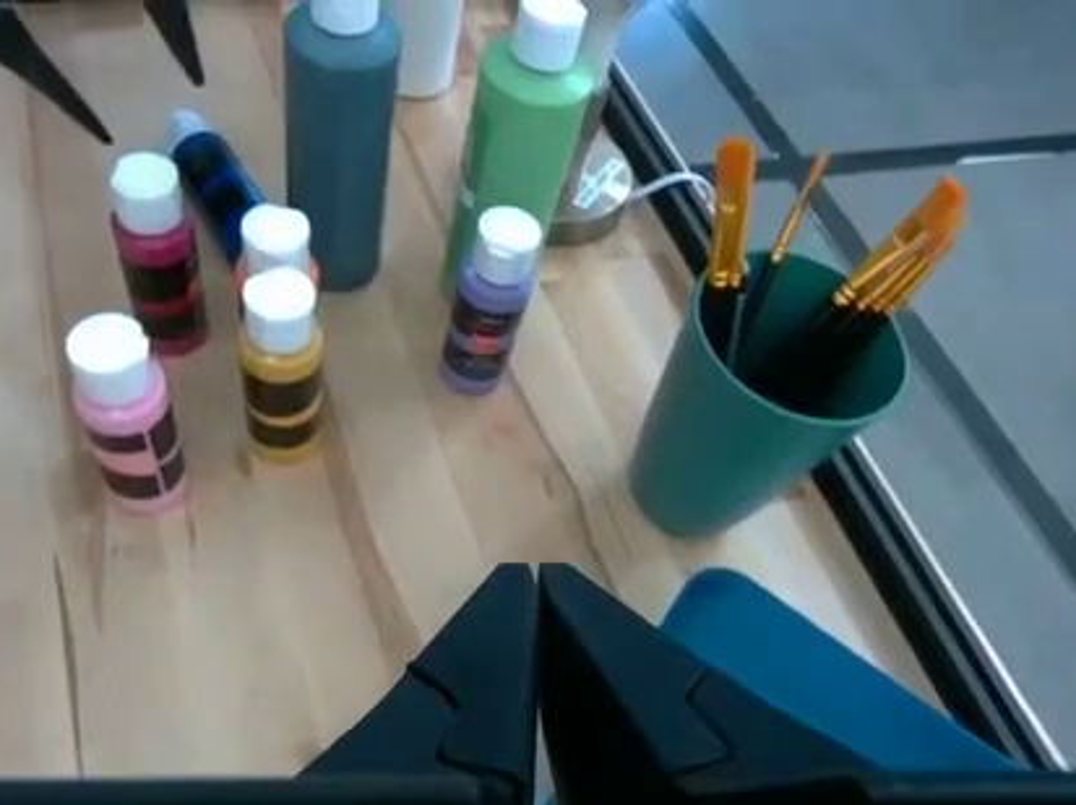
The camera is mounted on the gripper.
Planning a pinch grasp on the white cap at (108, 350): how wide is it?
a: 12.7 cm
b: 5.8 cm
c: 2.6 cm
c: 2.6 cm
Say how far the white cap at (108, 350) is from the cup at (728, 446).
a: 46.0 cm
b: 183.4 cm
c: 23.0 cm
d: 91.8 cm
c: 23.0 cm
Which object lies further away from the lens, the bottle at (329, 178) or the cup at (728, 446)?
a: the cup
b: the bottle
b: the bottle
